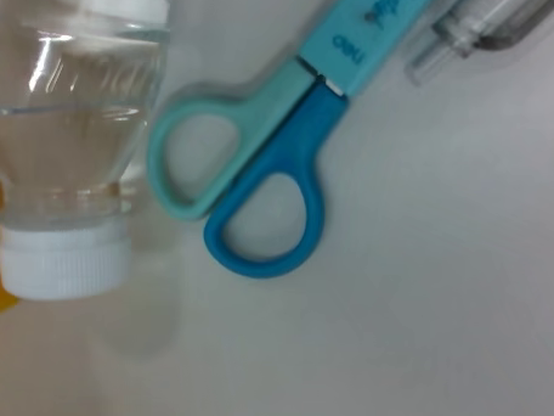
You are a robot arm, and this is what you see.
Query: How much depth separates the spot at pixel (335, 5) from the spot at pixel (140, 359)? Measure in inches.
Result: Approximately 1.5 inches.
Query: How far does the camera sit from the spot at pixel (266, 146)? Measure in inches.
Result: Approximately 7.3 inches.
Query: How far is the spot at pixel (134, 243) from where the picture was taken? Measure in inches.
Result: Approximately 8.1 inches.
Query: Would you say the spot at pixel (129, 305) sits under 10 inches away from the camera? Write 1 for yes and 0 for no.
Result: 1
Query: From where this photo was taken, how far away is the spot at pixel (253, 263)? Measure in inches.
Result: Approximately 7.6 inches.
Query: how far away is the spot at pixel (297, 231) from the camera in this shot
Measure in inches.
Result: Approximately 7.5 inches.
